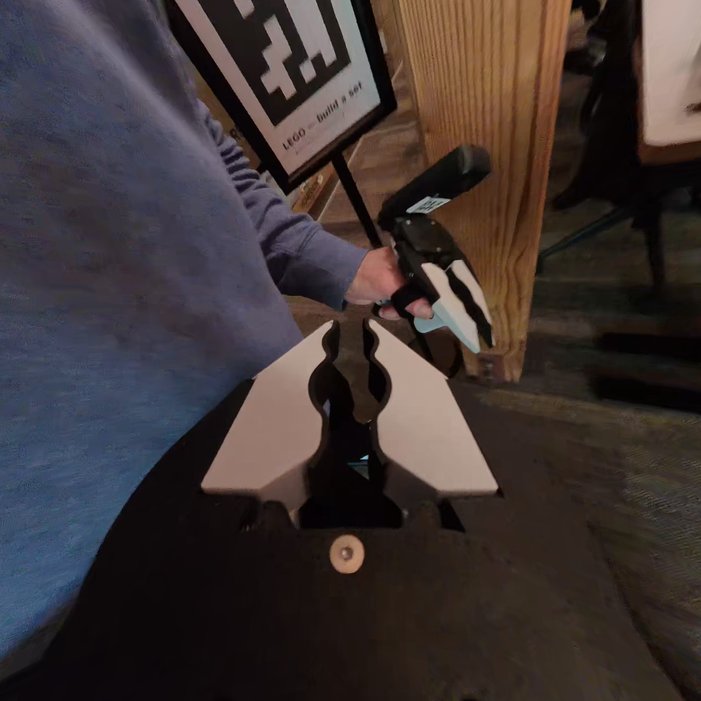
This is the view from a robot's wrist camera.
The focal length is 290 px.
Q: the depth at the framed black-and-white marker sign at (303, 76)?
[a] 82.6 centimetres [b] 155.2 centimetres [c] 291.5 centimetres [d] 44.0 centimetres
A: [d] 44.0 centimetres
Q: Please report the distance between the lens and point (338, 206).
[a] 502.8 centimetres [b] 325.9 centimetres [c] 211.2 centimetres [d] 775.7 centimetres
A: [c] 211.2 centimetres
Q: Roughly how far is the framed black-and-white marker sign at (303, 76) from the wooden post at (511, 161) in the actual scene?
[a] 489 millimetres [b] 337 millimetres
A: [b] 337 millimetres
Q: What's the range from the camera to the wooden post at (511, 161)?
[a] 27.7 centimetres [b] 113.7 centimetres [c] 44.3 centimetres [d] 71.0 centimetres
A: [c] 44.3 centimetres
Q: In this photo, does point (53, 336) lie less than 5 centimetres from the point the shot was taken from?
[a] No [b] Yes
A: [a] No
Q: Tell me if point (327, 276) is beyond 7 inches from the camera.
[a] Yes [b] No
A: [a] Yes
